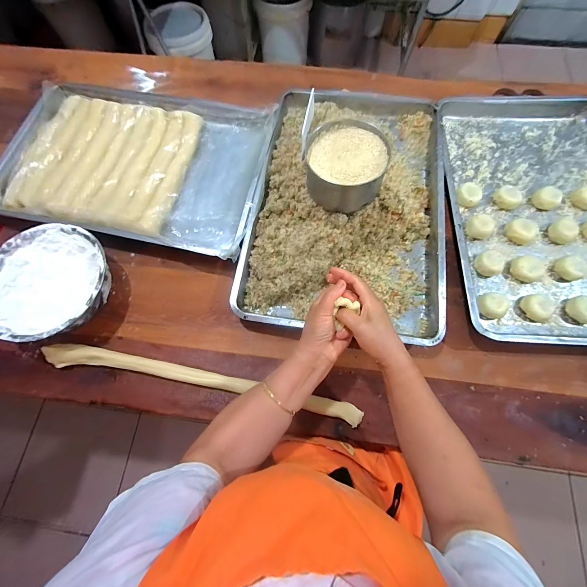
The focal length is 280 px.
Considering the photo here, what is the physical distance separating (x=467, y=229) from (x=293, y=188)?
37.8 centimetres

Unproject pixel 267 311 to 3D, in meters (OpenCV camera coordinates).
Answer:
(-0.052, 0.035, 0.555)

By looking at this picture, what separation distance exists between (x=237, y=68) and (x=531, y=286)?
91.4 cm

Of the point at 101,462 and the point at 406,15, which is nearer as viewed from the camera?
the point at 101,462

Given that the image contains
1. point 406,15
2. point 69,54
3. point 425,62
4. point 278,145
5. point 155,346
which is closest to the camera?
point 155,346

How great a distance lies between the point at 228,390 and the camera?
20.27 inches

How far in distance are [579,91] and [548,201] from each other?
15.34 inches

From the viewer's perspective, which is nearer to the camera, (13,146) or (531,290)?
(531,290)

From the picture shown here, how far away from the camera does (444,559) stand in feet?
0.90

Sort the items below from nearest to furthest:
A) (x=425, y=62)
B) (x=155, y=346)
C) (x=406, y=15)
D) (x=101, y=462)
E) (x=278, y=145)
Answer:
(x=155, y=346), (x=278, y=145), (x=101, y=462), (x=406, y=15), (x=425, y=62)

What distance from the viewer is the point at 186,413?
1.637 ft

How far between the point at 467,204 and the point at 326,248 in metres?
0.35

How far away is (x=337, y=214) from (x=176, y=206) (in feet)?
1.17

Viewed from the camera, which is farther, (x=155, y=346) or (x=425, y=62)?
(x=425, y=62)

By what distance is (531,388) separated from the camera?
49.9 cm

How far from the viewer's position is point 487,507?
0.990 feet

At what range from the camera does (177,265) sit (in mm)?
598

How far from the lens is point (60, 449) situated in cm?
104.1

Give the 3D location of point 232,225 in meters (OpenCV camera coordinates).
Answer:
(-0.126, -0.140, 0.580)

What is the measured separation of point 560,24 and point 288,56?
1.62 m

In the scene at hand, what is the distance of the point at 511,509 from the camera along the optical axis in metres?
0.97

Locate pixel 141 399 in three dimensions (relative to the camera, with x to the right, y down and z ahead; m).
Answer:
(-0.280, 0.194, 0.515)

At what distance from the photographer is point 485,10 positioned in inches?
62.37
